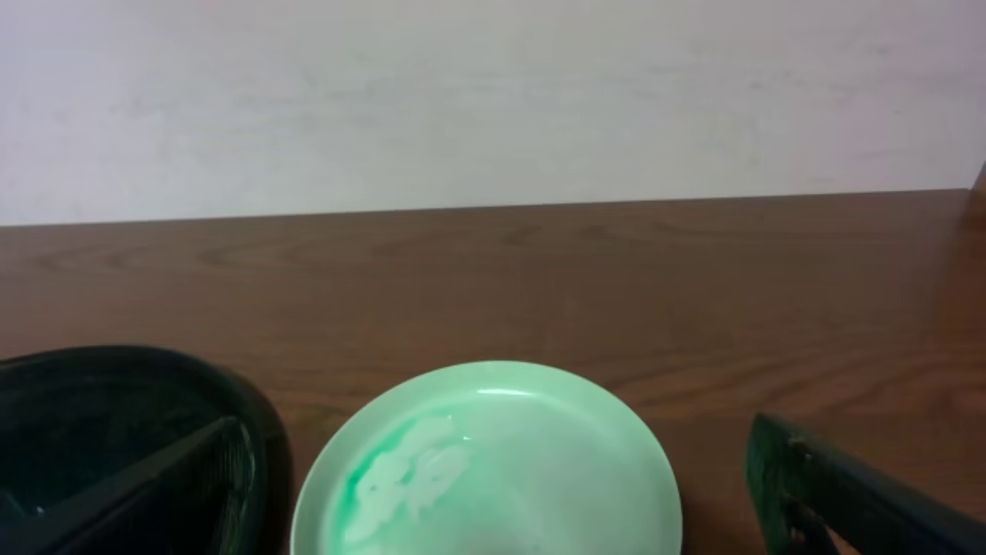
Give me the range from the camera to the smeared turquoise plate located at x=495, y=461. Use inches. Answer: 11.1 in
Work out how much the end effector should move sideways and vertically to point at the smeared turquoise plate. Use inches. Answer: 0.1 in right; 5.6 in down
